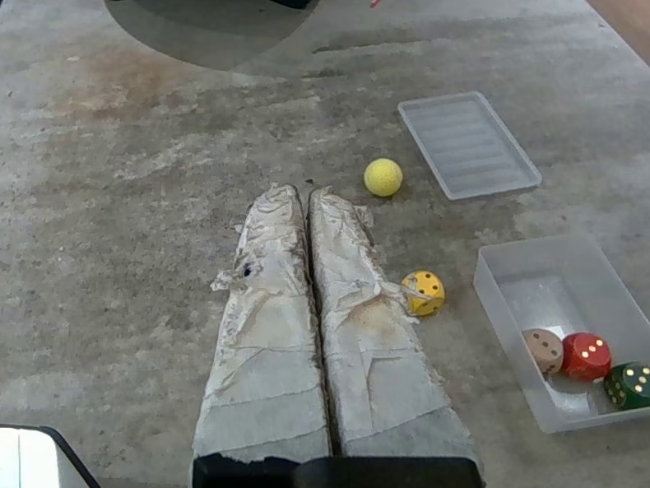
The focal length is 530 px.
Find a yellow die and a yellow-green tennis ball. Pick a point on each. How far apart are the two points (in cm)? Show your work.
Yellow die: pixel (422, 282), depth ≈ 78.1 cm
Yellow-green tennis ball: pixel (382, 171), depth ≈ 91.9 cm
Offset in the image plane ≈ 18.3 cm
Depth offset = 91.9 - 78.1 = 13.8 cm
Total distance = √(offset in the image plane² + depth offset²) = √(18.3² + 13.8²) = 22.9 cm
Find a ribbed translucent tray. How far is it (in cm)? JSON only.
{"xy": [476, 159], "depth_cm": 100.0}
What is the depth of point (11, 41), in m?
1.33
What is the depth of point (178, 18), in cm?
135.8
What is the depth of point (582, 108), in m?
1.08
